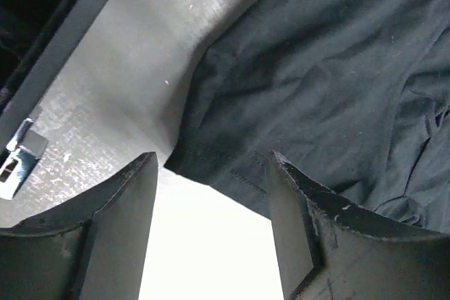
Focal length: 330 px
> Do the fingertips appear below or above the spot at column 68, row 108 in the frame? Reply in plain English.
In the frame, the fingertips are below the spot at column 68, row 108.
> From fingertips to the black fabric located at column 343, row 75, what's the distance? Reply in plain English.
The gap between the jaw tips and the black fabric located at column 343, row 75 is about 10.3 cm.
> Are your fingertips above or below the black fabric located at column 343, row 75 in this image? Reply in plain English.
In the image, the fingertips are below the black fabric located at column 343, row 75.
